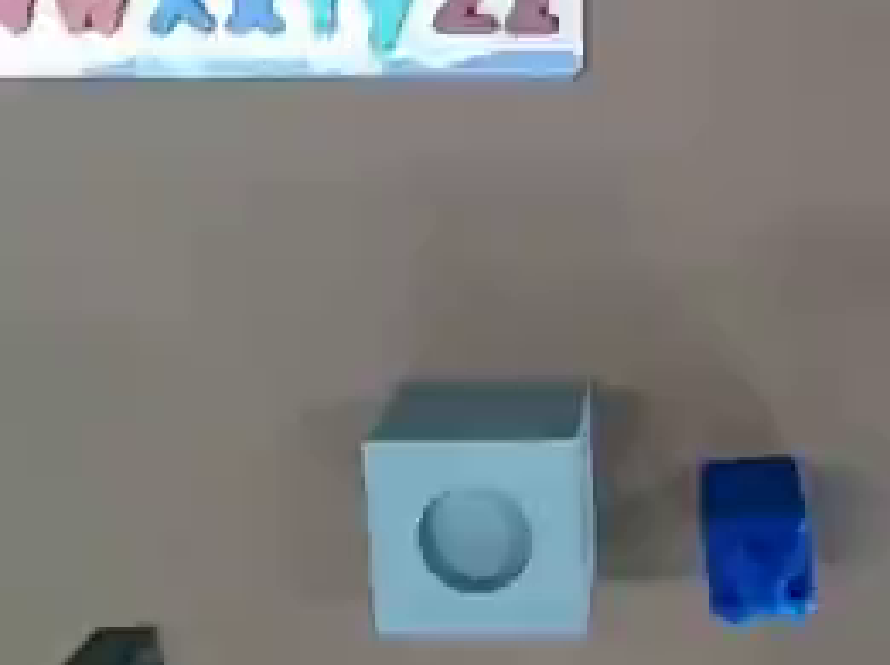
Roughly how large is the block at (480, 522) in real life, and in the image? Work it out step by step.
Physical span ≈ 11.2 cm
Edges: (480, 383), (480, 636)
Span in the image = 636 − 383 = 253 px
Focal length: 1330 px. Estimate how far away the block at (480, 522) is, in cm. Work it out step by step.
Depth = focal length × physical span ÷ span in the image = 1330 × 11.2 ÷ 253 = 58.9 cm
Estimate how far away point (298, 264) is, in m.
0.617
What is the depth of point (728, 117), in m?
0.597
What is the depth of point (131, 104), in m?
0.604
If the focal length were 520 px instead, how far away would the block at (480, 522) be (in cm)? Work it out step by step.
Depth = focal length × physical span ÷ span in the image = 520 × 11.2 ÷ 253 = 23.0 cm
